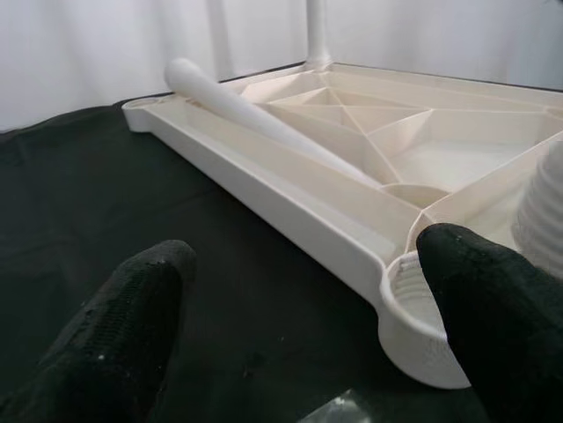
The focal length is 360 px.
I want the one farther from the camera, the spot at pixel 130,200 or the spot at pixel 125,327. The spot at pixel 130,200
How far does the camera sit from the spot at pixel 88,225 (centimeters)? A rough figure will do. Roughly 28 centimeters
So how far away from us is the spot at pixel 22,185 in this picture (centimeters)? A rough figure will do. Roughly 36 centimeters
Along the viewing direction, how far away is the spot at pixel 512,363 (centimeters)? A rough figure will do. Roughly 6 centimeters
